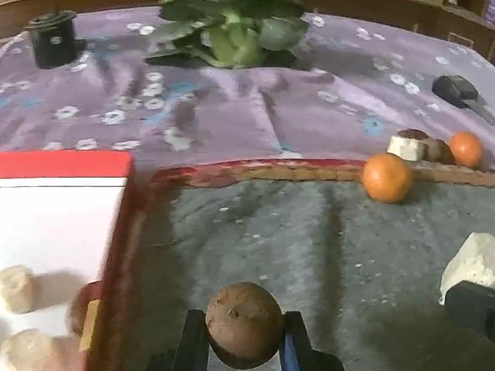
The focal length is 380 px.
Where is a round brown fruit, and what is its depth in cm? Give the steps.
Location: (245, 332)
Endpoints: (231, 284), (259, 365)
Size in pixels = √((259 - 231)² + (365 - 284)²) = 86 px
Real size ≈ 2.5 cm
Depth = focal length × real size / size in pixels = 380 × 2.5 / 86 = 11.0 cm
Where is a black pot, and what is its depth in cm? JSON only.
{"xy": [53, 39], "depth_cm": 38.4}
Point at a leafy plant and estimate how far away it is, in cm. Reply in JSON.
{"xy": [235, 27], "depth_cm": 35.8}
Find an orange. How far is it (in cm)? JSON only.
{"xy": [387, 178], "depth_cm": 23.4}
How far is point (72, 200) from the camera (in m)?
0.238
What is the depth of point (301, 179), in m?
0.255
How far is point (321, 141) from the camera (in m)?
0.304
